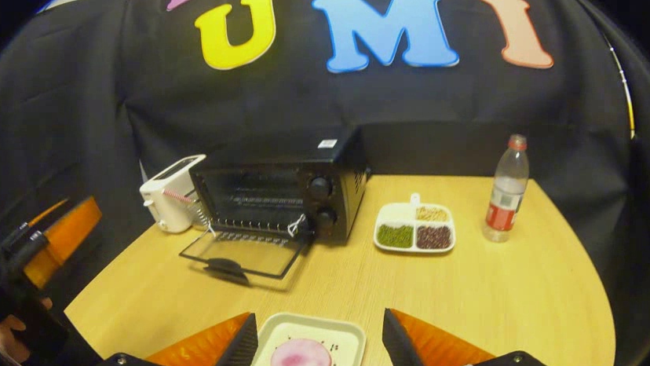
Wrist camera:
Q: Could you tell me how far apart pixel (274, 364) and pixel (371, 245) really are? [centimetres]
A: 29.7
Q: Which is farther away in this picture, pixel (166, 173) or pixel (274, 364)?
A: pixel (166, 173)
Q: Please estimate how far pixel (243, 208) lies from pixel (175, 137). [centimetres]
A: 49.9
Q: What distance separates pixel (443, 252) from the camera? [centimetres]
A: 39.4
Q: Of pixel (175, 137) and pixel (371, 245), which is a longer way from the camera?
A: pixel (175, 137)
